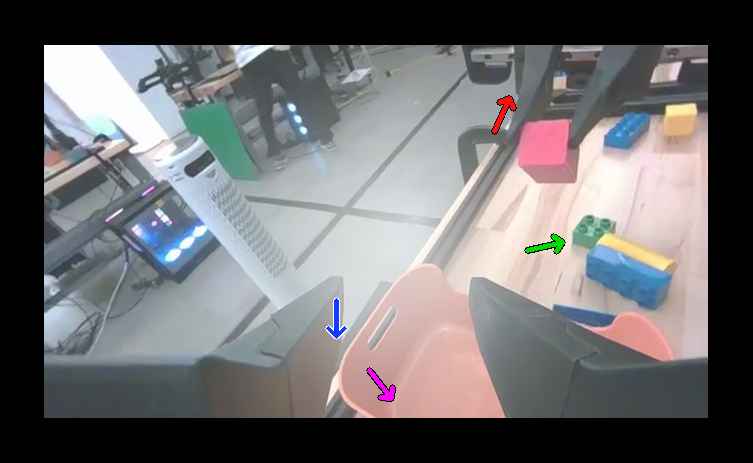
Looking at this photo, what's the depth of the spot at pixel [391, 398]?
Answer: ~309 millimetres
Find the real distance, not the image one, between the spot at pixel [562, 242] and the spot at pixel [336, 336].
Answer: ~375 millimetres
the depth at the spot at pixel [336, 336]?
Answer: ~88 millimetres
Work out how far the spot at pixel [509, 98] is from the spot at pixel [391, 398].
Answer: ~2833 millimetres
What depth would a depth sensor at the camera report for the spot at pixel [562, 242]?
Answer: ~388 millimetres
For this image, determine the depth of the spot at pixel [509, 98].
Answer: ~2647 millimetres
